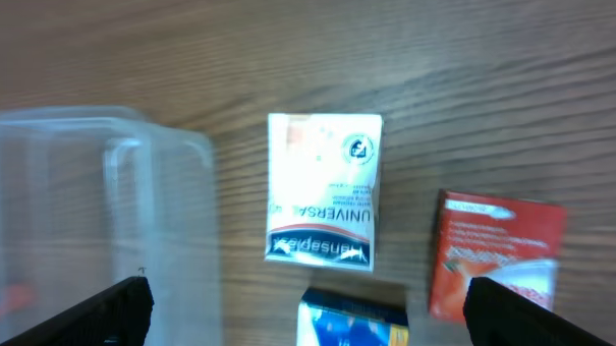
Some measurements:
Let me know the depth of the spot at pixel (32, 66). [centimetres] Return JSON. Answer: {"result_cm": 32.8}
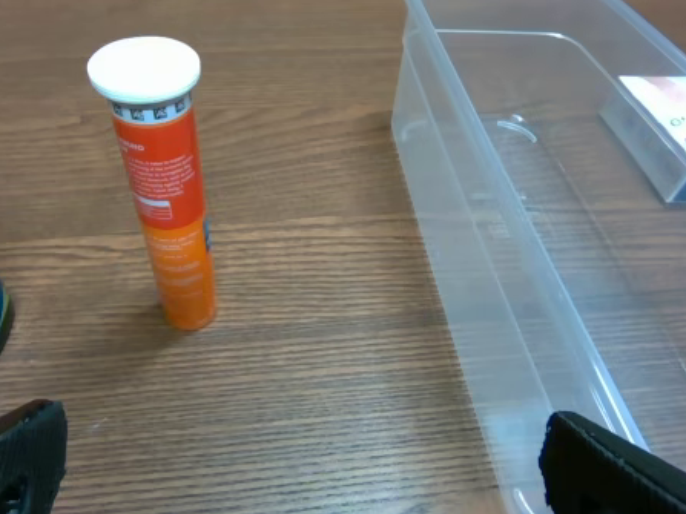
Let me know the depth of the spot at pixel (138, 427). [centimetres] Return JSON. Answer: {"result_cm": 21.1}
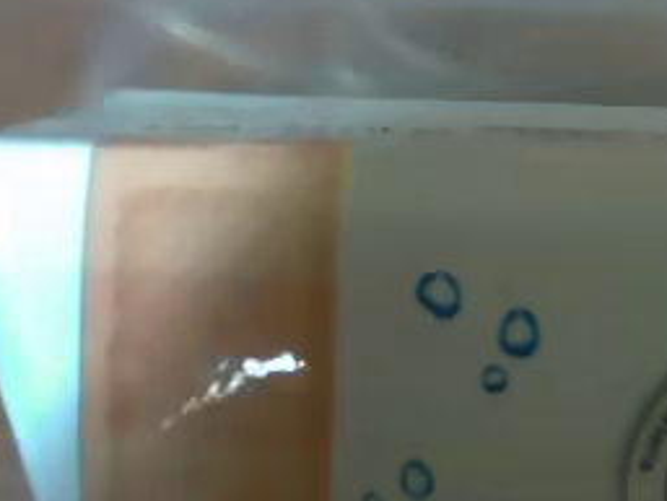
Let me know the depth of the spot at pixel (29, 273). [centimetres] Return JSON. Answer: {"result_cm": 7.1}
